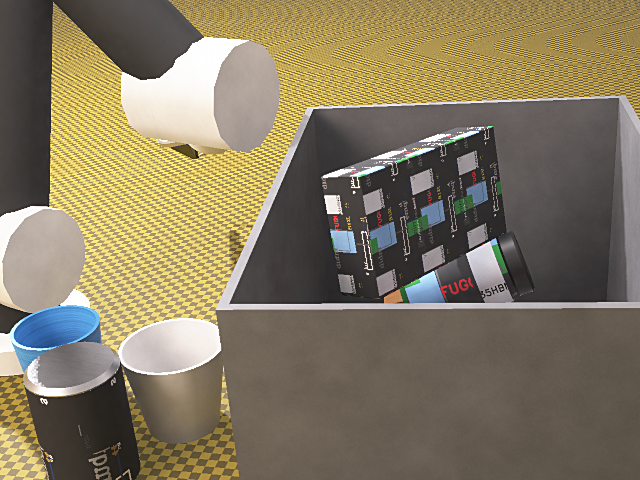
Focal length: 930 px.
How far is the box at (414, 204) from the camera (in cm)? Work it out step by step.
Actual size ≈ 9.6 cm
Edge pixels: (395, 150), (437, 267)
Size in the image = √((437 − 395)² + (267 − 150)²) = 124 px
Distance = focal length × actual size ÷ size in the image = 930 × 9.6 ÷ 124 = 72.0 cm
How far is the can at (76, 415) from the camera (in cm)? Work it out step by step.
Actual size ≈ 7.2 cm
Edge pixels: (34, 424), (129, 406)
Size in the image = √((129 − 34)² + (424 − 406)²) = 97 px
Distance = focal length × actual size ÷ size in the image = 930 × 7.2 ÷ 97 = 69.0 cm
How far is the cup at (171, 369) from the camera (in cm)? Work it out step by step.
Actual size ≈ 11.0 cm
Edge pixels: (165, 320), (182, 442)
Size in the image = √((182 − 165)² + (442 − 320)²) = 123 px
Distance = focal length × actual size ÷ size in the image = 930 × 11.0 ÷ 123 = 83.2 cm
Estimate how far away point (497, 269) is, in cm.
77.0
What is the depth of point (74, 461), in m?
0.712
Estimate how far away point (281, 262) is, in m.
0.726
